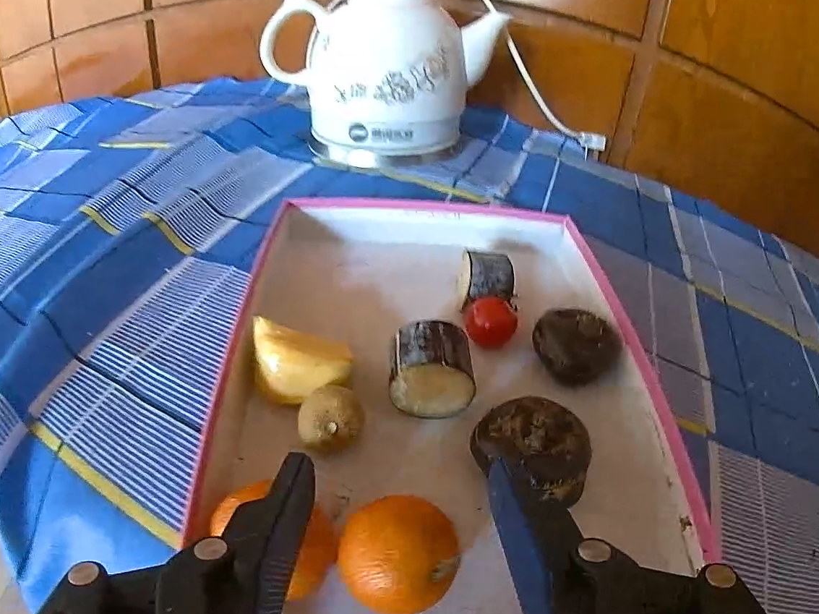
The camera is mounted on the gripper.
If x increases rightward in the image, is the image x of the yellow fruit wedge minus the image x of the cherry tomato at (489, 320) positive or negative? negative
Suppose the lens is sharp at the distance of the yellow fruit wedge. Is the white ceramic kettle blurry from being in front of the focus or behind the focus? behind the focus
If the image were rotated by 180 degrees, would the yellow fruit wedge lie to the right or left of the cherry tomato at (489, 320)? right
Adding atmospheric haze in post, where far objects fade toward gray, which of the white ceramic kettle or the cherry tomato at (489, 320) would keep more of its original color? the cherry tomato
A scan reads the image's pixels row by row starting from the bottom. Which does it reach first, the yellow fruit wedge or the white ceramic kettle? the yellow fruit wedge
